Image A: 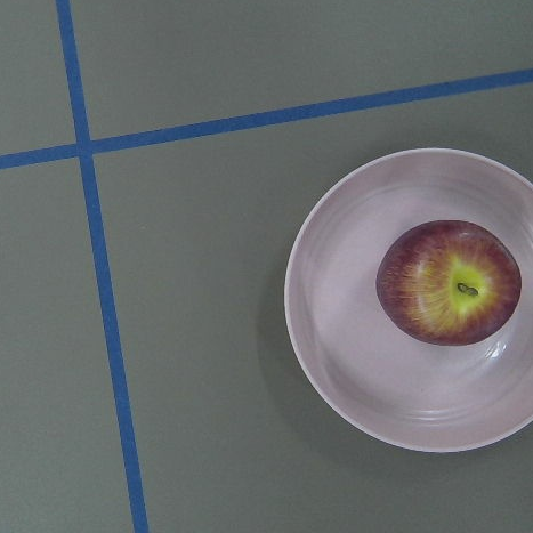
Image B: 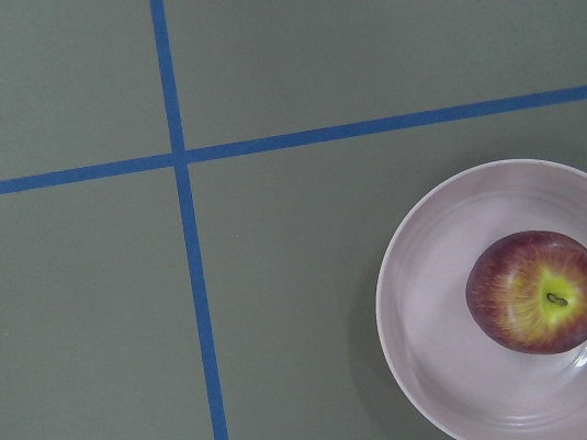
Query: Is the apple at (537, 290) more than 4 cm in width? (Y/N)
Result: Y
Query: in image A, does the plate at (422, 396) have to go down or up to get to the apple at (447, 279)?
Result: up
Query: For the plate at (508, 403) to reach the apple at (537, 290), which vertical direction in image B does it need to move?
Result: up
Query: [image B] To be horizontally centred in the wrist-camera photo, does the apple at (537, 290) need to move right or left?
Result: left
